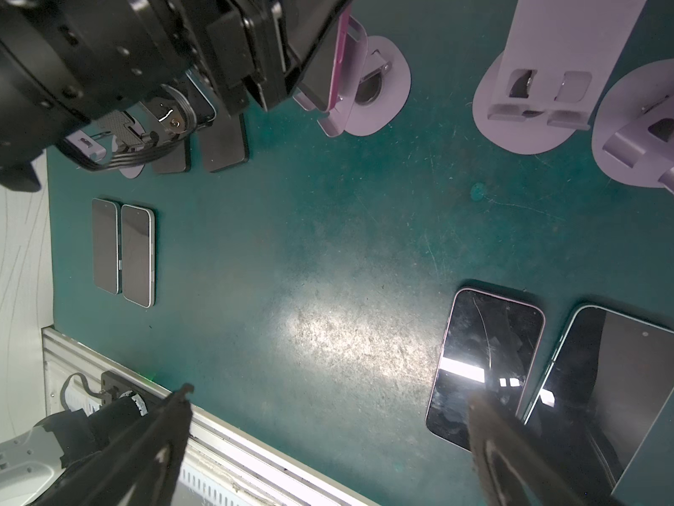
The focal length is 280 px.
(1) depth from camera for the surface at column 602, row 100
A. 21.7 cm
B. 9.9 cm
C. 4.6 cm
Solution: A
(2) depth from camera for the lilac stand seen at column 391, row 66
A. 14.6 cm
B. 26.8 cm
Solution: B
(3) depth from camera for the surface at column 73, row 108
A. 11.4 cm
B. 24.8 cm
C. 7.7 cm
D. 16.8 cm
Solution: A
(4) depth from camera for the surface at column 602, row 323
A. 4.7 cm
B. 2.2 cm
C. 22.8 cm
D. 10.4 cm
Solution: C
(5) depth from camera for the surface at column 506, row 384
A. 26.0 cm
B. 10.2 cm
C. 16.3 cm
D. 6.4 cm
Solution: A
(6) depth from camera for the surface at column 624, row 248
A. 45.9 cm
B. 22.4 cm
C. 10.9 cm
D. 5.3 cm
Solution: B
